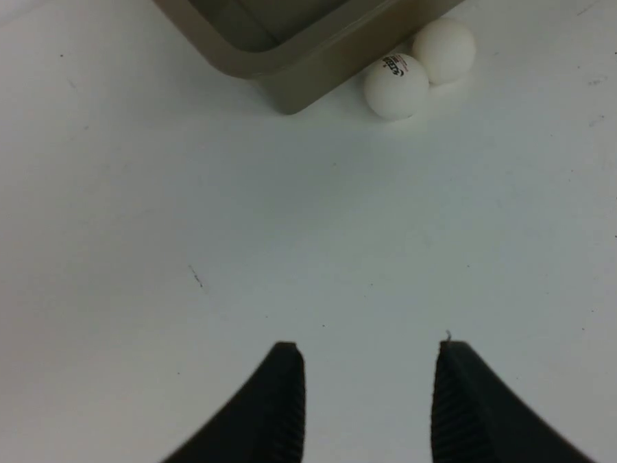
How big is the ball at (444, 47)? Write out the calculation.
Actual span ≈ 3.9 cm
Opposite edges: (429, 23), (463, 76)
Span in pixels = sqrt((463 - 429)^2 + (76 - 23)^2) = 63 px
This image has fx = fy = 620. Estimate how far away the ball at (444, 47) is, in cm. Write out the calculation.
Distance = focal length * actual span / span in pixels = 620 * 3.9 / 63 = 38.4 cm
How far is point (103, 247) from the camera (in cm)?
37.6
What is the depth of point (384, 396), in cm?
32.8
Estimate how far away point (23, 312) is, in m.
0.362
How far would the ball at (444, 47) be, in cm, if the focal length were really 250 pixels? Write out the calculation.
Distance = focal length * actual span / span in pixels = 250 * 3.9 / 63 = 15.5 cm
